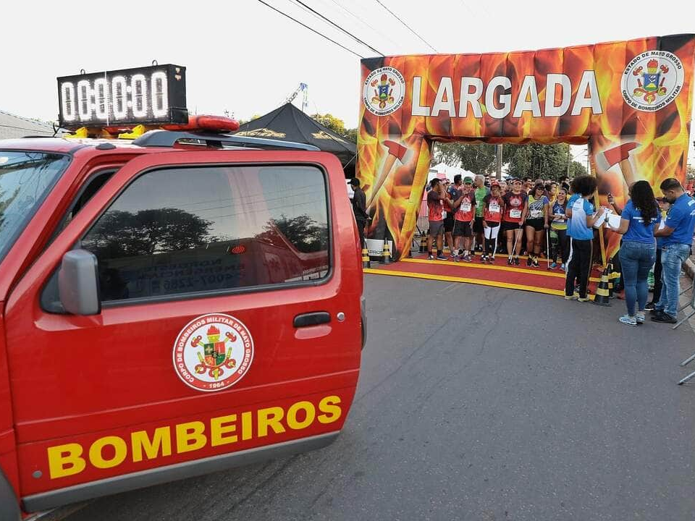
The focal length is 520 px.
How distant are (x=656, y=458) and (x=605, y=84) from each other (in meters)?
7.50

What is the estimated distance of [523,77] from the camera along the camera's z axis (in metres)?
9.49

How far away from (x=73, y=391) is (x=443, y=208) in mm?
9693

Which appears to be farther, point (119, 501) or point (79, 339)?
point (119, 501)

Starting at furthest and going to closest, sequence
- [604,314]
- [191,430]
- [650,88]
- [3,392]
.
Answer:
[650,88] > [604,314] > [191,430] > [3,392]

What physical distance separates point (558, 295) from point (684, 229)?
2.19 m

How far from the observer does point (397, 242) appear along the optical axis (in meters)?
11.0

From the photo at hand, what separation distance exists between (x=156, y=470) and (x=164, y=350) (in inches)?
21.7

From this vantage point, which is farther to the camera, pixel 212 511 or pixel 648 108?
pixel 648 108

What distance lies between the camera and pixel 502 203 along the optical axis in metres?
11.2

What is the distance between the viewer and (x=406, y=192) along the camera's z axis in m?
10.7

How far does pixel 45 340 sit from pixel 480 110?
930cm

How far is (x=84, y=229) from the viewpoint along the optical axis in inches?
81.5

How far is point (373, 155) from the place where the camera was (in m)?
10.8

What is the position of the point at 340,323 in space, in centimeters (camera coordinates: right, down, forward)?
(-4, 33, 268)

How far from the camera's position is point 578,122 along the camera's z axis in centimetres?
921

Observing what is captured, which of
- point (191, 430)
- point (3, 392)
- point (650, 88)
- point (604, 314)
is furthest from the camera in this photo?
point (650, 88)

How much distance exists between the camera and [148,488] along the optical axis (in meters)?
2.83

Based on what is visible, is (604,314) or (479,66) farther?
(479,66)

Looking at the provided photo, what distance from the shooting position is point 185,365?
2259 mm

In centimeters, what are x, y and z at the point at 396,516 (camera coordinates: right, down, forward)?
(26, 134, 269)

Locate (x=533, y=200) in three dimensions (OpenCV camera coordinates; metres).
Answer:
(4.07, -1.32, 11.26)

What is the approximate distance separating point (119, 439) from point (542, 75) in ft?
30.9
